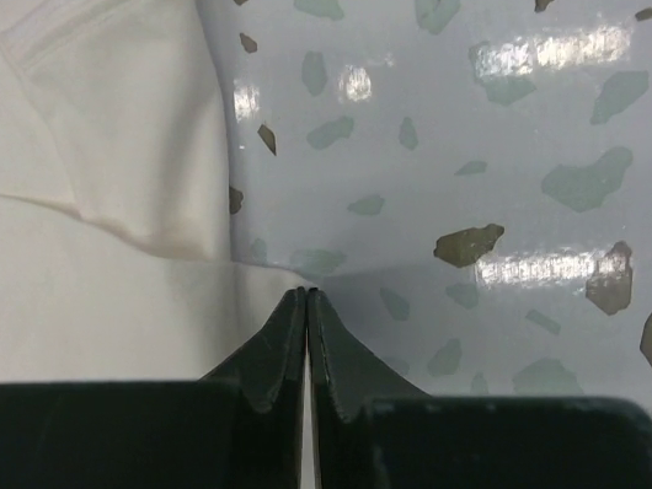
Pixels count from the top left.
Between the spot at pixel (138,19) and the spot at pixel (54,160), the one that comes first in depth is the spot at pixel (138,19).
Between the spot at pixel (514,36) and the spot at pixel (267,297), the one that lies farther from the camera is the spot at pixel (267,297).
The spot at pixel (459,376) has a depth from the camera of 0.151 m.
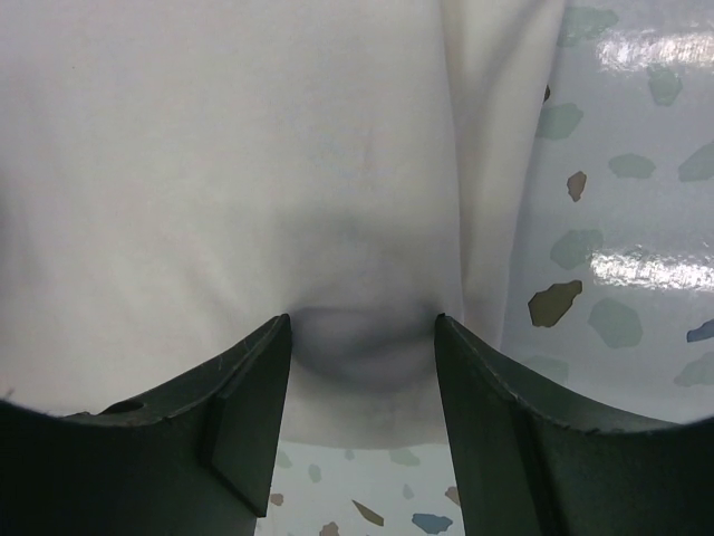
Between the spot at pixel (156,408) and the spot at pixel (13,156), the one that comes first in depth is the spot at pixel (156,408).
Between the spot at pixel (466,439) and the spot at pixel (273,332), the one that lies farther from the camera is the spot at pixel (273,332).
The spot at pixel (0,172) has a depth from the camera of 0.197 m.
